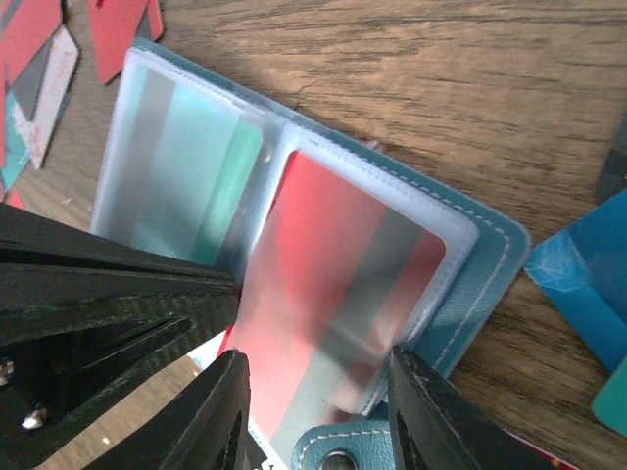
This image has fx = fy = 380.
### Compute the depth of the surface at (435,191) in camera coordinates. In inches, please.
3.6 inches.

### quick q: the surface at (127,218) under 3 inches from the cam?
No.

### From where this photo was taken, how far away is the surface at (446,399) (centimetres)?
6.7 centimetres.

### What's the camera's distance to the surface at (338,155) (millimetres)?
100 millimetres.

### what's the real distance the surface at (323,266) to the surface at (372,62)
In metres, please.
0.056 metres.

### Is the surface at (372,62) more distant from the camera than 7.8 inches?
No.

